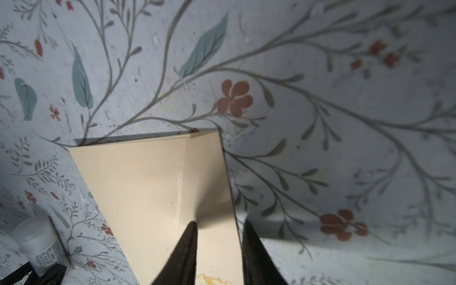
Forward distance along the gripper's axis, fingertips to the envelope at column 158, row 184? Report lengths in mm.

19 millimeters

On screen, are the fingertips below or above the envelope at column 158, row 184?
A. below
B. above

A

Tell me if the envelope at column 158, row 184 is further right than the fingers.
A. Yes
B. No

B

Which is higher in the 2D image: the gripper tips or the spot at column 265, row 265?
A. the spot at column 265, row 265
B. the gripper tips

B

